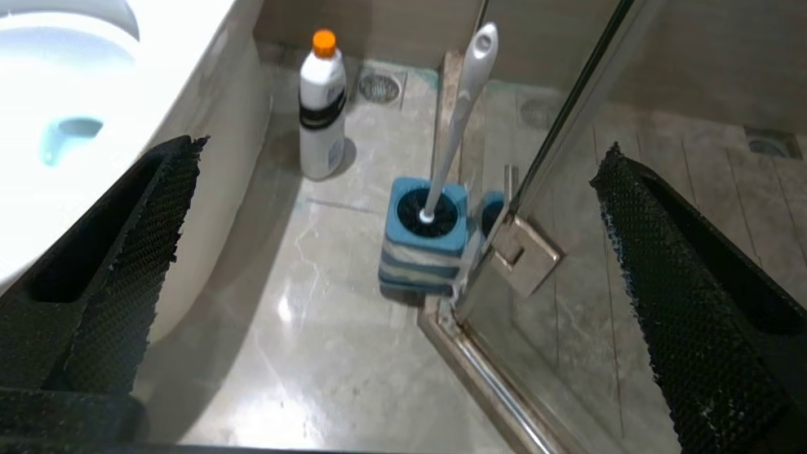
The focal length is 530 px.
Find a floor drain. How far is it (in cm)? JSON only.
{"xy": [380, 87], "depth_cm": 103.8}
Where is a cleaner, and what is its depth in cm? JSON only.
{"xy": [322, 75], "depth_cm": 72.1}
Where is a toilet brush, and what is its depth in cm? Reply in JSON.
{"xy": [427, 220], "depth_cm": 66.2}
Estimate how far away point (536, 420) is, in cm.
62.2
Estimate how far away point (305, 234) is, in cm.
83.6
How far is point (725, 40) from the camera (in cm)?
27.2
